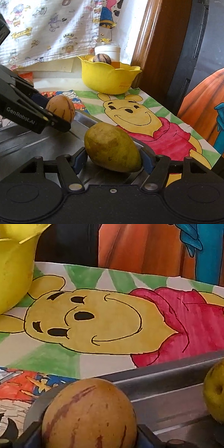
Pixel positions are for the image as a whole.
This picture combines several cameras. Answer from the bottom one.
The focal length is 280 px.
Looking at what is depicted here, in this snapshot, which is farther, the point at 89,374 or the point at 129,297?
the point at 129,297

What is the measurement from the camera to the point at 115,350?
264mm

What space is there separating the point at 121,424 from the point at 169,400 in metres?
0.09

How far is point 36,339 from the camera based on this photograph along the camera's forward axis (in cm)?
27.3

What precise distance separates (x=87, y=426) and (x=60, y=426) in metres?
0.01

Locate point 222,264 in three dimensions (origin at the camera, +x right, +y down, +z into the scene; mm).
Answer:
(270, -177, 625)

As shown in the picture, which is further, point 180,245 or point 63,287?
point 180,245

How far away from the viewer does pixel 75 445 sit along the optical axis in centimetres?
11.6

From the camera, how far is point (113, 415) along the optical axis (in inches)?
4.81

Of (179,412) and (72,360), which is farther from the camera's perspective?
(72,360)

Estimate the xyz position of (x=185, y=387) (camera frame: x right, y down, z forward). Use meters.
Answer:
(0.059, 0.040, 0.212)

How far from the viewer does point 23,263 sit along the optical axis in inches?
10.88

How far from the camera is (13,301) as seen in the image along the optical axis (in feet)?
0.99

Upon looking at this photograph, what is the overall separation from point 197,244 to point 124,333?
42.2cm

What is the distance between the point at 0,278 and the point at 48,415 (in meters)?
0.18

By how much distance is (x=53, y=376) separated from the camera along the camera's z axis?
0.729 feet

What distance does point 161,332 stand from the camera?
302mm
